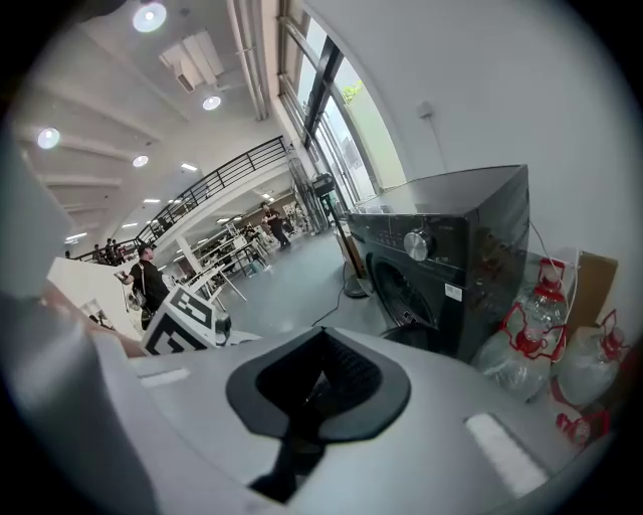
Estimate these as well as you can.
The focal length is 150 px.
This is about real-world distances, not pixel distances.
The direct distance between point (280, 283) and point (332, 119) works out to 2.90 m.
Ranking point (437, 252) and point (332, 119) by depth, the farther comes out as point (332, 119).
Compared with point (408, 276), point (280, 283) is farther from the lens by 2.01 m.
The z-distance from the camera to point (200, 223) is 3.84 m.
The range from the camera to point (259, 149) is 3.69 m.
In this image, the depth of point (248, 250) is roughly 3.69 m.
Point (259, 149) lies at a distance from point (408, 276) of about 4.99 m.
